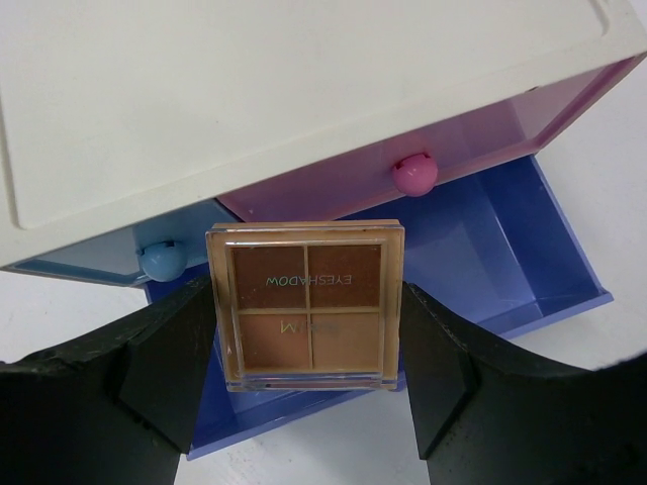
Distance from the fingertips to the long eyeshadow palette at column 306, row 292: 0.010 m.
